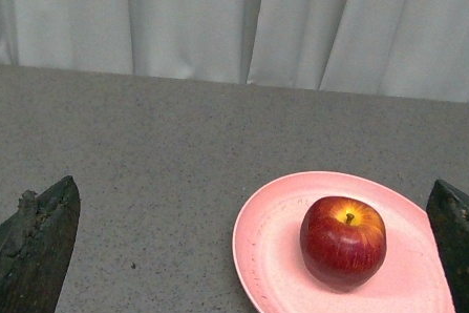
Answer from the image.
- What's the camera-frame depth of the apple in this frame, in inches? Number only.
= 14.2
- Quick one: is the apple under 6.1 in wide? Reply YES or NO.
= YES
